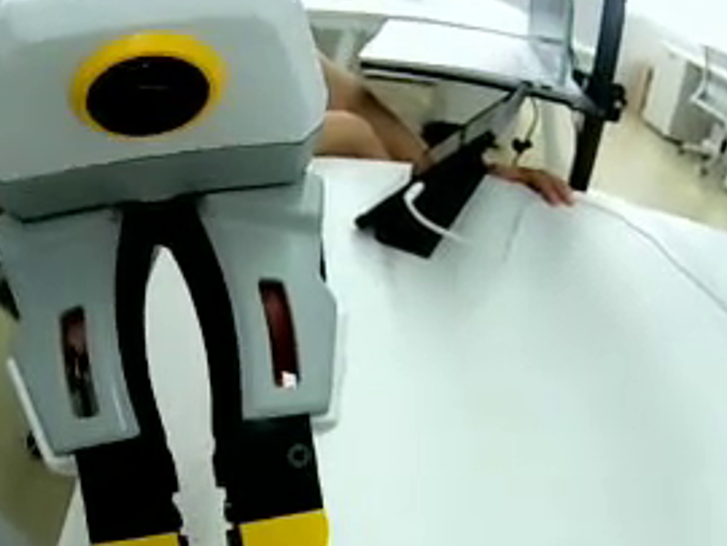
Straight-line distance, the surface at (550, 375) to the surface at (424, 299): 10.8 centimetres.
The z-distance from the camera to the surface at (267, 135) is 11.9 centimetres.
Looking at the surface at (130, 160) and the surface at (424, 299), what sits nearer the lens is the surface at (130, 160).
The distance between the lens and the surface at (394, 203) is 46.3 centimetres.
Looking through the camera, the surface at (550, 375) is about 37.9 centimetres away.
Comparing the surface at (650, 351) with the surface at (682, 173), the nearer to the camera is the surface at (650, 351).
